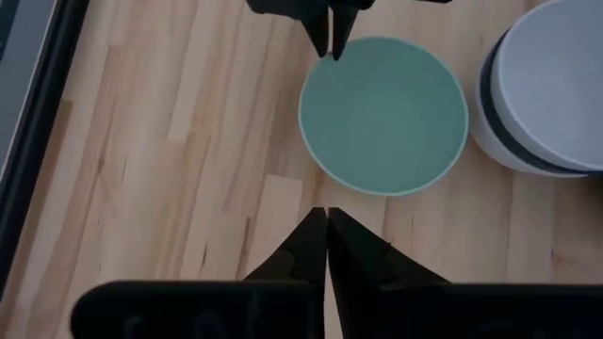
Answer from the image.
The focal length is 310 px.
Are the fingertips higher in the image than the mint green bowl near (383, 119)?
no
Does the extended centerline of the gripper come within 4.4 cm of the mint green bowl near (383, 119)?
no
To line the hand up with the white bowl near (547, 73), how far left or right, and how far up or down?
21 cm to the right, 5 cm up
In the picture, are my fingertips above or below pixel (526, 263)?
above
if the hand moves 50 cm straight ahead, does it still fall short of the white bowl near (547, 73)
no
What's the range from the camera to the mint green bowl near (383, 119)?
31 cm
